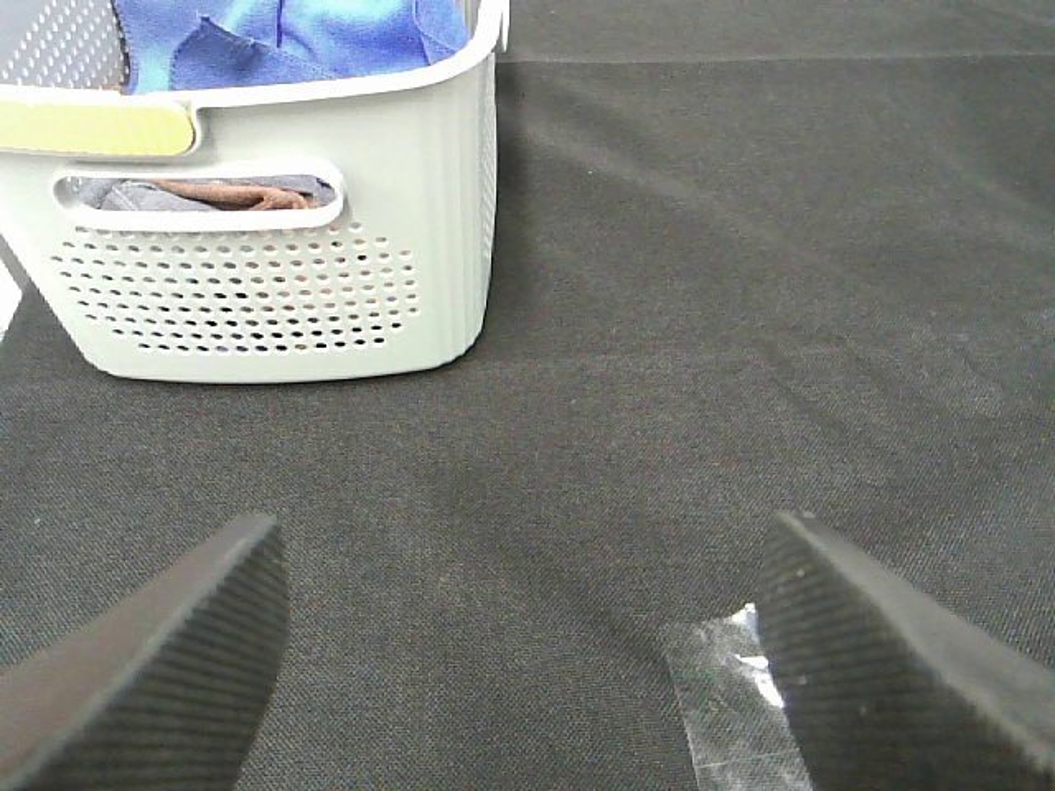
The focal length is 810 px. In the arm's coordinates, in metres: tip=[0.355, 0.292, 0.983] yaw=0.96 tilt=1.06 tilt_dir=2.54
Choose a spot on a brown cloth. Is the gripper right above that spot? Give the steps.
Brown cloth: pixel (249, 196)
Where the gripper would land: below the picture
Gap right in the picture ≈ -0.142 m
Gap up in the picture ≈ 0.283 m
Picture right, in the arm's axes = (cos(yaw), sin(yaw)) = (cos(0.96), sin(0.96)) = (0.574, 0.819)
Picture up, in the arm's axes = (-sin(yaw), cos(yaw)) = (-0.819, 0.574)
Move = gap right × picture right + gap up × picture up = -0.142 × (0.574, 0.819) + 0.283 × (-0.819, 0.574) = (-0.313, 0.046) m
Target = tip + move = (0.355, 0.292) + (-0.313, 0.046) = (0.042, 0.338) m
Length of the move = √((-0.313)² + 0.046²) = 0.316 m
Lined up (within 0.02 m)? 0.316 ≥ 0.02, so no
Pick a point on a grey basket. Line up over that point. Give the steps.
Grey basket: pixel (281, 280)
Where the gripper would land: below the picture
Gap right in the picture ≈ -0.118 m
Gap up in the picture ≈ 0.230 m
Picture right, in the arm's axes = (cos(yaw), sin(yaw)) = (cos(0.96), sin(0.96)) = (0.574, 0.819)
Picture up, in the arm's axes = (-sin(yaw), cos(yaw)) = (-0.819, 0.574)
Move = gap right × picture right + gap up × picture up = -0.118 × (0.574, 0.819) + 0.230 × (-0.819, 0.574) = (-0.256, 0.035) m
Target = tip + move = (0.355, 0.292) + (-0.256, 0.035) = (0.099, 0.327) m
Length of the move = √((-0.256)² + 0.035²) = 0.258 m
Lined up to begin with (within 0.02 m)? 0.258 ≥ 0.02, so no
